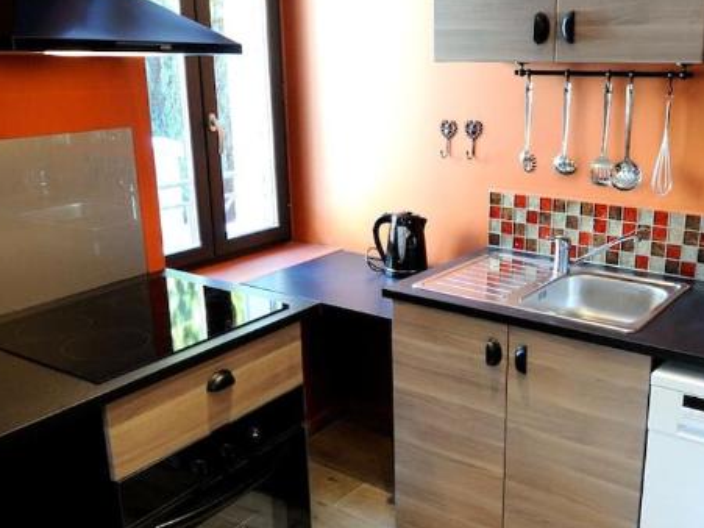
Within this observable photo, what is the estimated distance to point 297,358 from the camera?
2.14m

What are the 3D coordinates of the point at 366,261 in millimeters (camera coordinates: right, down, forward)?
(57, -10, 3067)

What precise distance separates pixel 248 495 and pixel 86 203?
3.24ft

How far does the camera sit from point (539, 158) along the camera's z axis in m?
2.65

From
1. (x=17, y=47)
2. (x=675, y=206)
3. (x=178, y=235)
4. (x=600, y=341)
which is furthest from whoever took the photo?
(x=178, y=235)

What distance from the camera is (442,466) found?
7.68 ft

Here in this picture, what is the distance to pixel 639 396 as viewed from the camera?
6.18ft

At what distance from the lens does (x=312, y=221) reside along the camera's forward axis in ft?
11.1

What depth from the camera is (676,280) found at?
2.38 m

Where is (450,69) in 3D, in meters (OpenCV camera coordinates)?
(0.37, -0.73, 2.80)

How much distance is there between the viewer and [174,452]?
179 cm

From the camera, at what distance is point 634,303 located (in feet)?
7.84

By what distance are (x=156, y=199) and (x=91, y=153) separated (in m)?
0.29

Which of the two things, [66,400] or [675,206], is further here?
[675,206]

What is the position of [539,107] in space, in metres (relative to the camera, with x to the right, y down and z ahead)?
(0.65, -0.55, 2.61)

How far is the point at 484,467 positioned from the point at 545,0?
137cm

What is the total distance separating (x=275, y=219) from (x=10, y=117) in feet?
4.86

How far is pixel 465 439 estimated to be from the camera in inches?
88.8

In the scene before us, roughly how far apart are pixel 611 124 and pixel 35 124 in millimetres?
1782

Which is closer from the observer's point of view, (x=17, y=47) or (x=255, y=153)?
(x=17, y=47)

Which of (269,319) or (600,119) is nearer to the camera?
(269,319)

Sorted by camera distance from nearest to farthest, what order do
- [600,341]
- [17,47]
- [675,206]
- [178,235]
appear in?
1. [17,47]
2. [600,341]
3. [675,206]
4. [178,235]

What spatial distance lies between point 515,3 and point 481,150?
699mm
